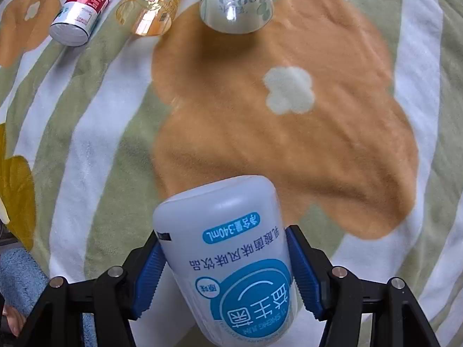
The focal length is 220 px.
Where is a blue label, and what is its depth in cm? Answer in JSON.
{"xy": [238, 226], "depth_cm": 8.1}
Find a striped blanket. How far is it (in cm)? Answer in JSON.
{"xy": [366, 100], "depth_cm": 16.5}
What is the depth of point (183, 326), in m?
0.197
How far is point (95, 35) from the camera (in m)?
0.212
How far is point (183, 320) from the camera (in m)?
0.196
